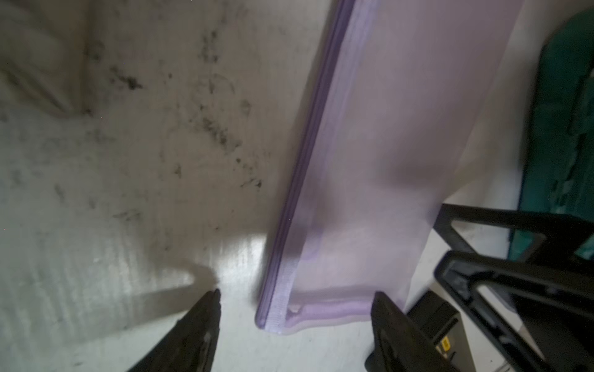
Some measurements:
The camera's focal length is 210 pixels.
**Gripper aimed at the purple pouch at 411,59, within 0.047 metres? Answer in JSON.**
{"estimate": false}

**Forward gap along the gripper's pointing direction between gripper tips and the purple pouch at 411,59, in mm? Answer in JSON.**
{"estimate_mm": 53}

